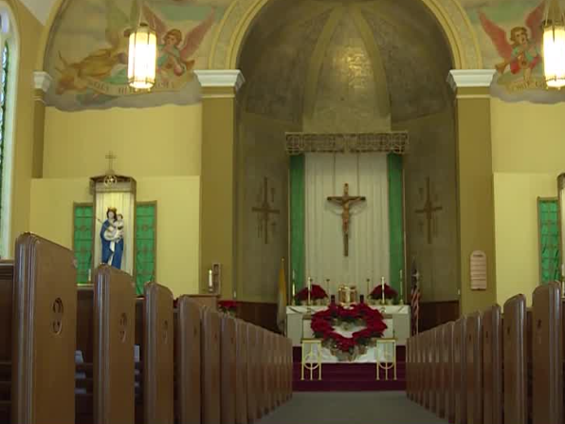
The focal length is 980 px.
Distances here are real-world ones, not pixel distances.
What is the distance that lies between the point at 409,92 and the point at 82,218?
6.16m

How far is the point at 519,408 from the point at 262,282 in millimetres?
11527

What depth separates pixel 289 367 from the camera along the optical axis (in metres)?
12.1

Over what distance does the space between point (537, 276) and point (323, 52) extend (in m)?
5.57

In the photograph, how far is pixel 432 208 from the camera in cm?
1667

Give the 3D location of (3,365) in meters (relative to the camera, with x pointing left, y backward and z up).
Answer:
(0.86, -3.02, -0.47)

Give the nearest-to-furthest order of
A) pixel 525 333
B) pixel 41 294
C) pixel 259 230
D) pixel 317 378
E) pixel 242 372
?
1. pixel 41 294
2. pixel 525 333
3. pixel 242 372
4. pixel 317 378
5. pixel 259 230

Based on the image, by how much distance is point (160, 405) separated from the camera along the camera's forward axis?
4545 mm

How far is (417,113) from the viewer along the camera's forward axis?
17.1 metres

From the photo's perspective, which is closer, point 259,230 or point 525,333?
point 525,333

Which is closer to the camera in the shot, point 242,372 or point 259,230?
point 242,372

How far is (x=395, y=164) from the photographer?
672 inches

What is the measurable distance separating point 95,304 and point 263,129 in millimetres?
13405

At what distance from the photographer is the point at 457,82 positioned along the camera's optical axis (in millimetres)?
14873

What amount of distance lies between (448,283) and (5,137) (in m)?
7.33

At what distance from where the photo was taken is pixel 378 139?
640 inches

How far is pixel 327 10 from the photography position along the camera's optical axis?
55.3 ft

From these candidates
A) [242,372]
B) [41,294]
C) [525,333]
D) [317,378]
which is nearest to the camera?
[41,294]

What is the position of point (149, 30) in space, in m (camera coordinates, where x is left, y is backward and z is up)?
(1.41, -10.40, 1.91)

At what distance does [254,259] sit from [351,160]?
2.49m

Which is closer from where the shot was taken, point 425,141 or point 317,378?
point 317,378

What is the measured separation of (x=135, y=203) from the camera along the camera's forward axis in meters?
14.6

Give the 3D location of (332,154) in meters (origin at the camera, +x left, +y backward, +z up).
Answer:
(-0.87, -17.18, 1.01)
